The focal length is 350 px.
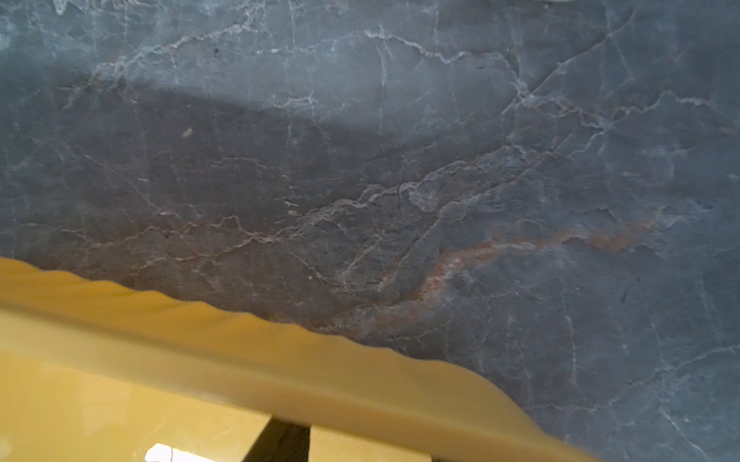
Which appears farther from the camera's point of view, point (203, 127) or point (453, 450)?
point (203, 127)

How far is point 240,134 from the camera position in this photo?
0.395ft

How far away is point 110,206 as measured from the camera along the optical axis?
0.401ft

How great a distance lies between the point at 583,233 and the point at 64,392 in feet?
0.606

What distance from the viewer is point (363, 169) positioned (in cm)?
11.9

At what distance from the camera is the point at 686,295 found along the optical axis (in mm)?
117

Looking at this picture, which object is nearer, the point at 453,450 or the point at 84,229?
the point at 453,450

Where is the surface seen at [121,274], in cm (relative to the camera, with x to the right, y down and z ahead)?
(-8.8, 1.4, 12.3)

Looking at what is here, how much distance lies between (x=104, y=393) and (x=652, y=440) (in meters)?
0.186

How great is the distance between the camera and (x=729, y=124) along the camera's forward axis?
11.6 centimetres

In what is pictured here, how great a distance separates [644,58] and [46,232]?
0.709 ft

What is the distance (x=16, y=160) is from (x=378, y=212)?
13.1 centimetres

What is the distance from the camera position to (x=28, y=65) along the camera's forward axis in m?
0.122

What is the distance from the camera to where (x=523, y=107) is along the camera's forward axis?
11.7cm

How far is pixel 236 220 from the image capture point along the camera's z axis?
4.77 inches

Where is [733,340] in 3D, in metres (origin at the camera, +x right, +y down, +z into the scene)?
(0.122, 0.034, 0.117)

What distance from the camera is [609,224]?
11.7 cm

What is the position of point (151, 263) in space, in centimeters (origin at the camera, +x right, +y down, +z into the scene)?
(-7.7, 1.1, 12.2)

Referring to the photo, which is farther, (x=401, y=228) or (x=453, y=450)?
(x=401, y=228)

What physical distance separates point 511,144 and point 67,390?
0.171m

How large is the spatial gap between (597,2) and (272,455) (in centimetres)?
15.7
